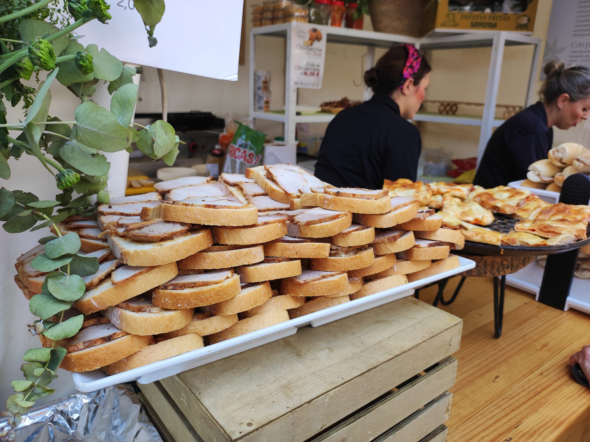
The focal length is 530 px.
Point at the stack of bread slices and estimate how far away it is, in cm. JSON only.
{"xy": [234, 260], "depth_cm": 62.6}
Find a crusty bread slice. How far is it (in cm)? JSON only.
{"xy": [203, 214], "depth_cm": 61.1}
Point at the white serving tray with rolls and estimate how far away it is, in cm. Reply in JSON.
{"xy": [254, 336], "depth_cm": 59.3}
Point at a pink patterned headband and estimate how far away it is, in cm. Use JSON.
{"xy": [410, 64], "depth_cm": 157.2}
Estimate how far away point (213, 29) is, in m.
0.72
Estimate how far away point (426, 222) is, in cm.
81.5
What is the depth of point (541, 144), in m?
1.66
